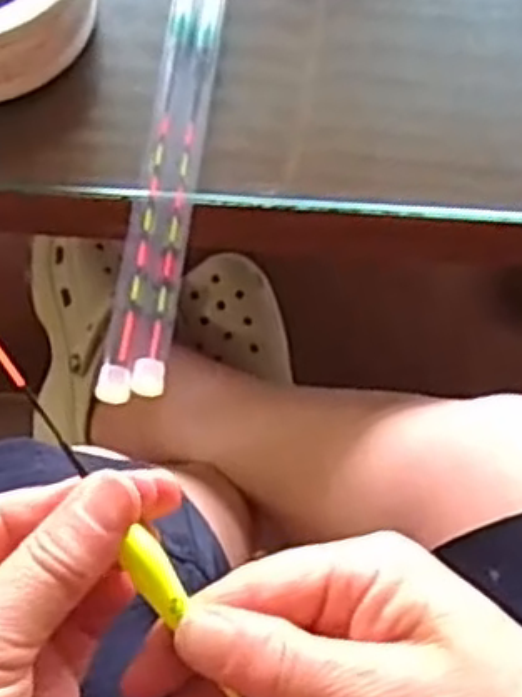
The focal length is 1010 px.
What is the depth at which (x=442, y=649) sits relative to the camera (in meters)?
0.27

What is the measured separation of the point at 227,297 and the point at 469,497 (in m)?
0.39

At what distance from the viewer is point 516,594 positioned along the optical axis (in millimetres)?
429

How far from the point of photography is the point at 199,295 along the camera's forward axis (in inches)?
31.82

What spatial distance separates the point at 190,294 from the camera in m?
0.81

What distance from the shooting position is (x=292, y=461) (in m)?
0.60

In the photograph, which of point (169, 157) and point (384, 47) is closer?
point (169, 157)

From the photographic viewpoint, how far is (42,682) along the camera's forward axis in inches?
12.27

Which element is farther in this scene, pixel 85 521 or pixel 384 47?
pixel 384 47

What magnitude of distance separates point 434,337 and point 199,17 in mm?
386

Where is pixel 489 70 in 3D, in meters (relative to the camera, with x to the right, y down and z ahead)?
(0.130, -0.159, 0.581)

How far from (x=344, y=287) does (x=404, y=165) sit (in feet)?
0.98

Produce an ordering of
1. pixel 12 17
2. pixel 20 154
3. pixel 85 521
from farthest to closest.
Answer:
pixel 20 154 > pixel 12 17 > pixel 85 521

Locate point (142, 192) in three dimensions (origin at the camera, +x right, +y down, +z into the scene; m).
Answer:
(-0.061, -0.080, 0.514)

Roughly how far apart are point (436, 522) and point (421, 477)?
2.7cm

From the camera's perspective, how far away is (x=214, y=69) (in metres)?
0.54

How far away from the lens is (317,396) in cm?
60.9

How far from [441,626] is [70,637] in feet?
0.40

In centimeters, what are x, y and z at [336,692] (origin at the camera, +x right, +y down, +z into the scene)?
(1.9, 9.0, 26.9)

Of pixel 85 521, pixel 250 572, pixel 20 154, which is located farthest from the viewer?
pixel 20 154

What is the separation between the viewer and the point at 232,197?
1.731 ft

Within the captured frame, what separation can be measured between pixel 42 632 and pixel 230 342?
54.5 cm

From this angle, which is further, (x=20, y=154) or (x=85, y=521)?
(x=20, y=154)
